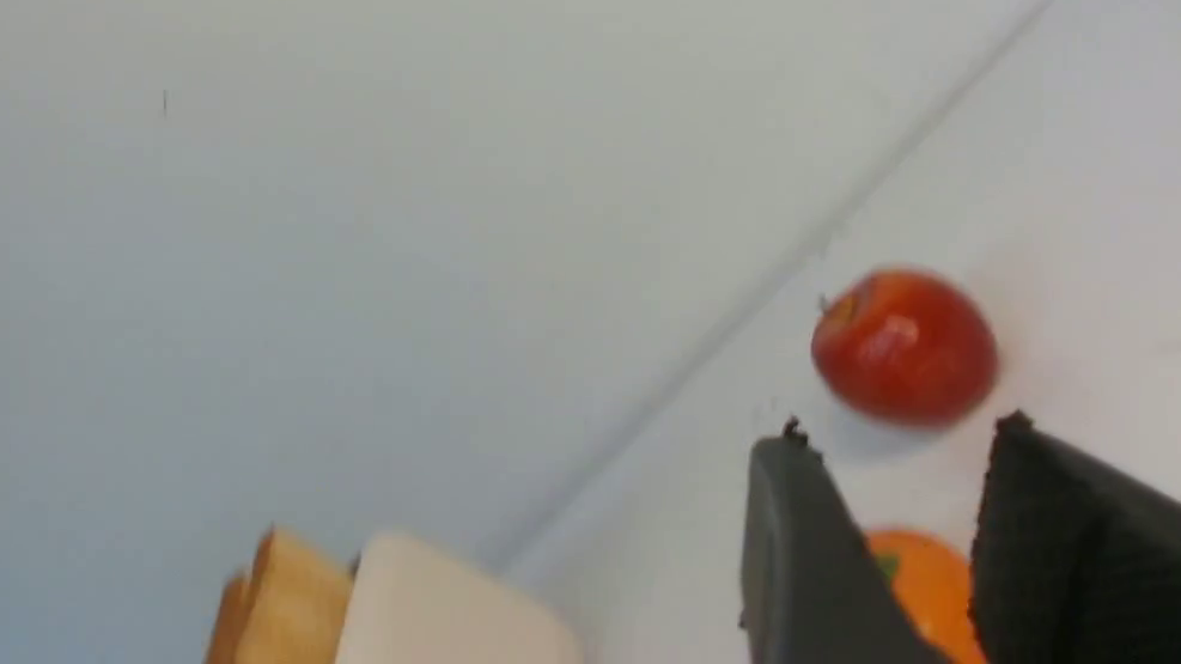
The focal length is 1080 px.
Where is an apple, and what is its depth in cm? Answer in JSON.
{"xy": [905, 345], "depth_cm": 48.8}
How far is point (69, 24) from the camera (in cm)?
76.0
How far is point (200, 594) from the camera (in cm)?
96.0
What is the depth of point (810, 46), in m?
0.74
